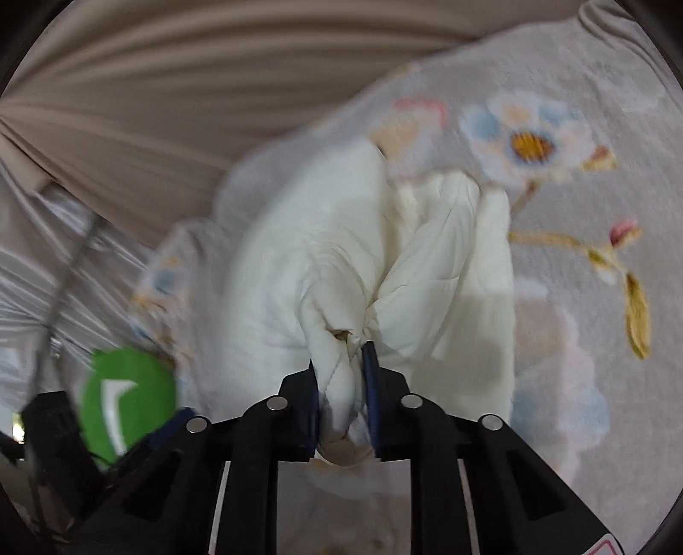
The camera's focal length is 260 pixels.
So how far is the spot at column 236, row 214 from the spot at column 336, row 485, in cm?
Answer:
54.9 cm
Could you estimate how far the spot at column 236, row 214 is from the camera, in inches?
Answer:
21.6 in
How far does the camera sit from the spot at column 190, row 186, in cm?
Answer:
60.8 cm
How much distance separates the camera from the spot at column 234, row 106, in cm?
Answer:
40.7 cm
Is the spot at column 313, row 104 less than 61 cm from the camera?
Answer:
Yes
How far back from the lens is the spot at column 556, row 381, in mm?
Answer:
140 mm
